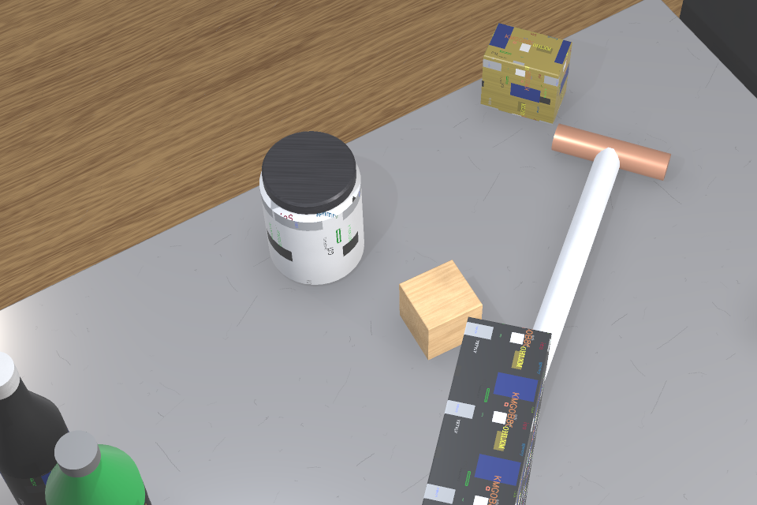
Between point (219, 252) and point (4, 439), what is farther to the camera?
point (219, 252)

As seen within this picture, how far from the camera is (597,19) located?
2453 mm

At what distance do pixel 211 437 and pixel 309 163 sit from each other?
9.80 inches

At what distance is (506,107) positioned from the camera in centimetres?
141.2

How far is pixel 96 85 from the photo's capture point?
94.34 inches

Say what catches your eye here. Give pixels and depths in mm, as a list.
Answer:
- jar (312, 207): 1211 mm
- box (525, 73): 1361 mm

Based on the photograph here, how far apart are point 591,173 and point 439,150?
0.491 ft

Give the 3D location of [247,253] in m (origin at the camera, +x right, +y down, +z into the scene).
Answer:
(-0.122, 0.001, 1.333)

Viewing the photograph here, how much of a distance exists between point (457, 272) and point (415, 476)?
18.2cm

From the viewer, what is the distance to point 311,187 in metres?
1.218

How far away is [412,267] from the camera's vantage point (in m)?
1.320

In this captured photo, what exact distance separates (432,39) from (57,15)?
0.651 m

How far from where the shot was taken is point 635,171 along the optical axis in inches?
53.63

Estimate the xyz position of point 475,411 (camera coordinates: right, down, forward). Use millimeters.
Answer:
(60, 98, 888)

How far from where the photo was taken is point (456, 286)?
124.5 centimetres

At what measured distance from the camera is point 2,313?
130.3cm

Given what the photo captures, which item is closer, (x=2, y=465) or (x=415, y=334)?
(x=2, y=465)

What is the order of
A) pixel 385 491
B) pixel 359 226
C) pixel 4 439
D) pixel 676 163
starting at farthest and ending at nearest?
pixel 676 163
pixel 359 226
pixel 385 491
pixel 4 439
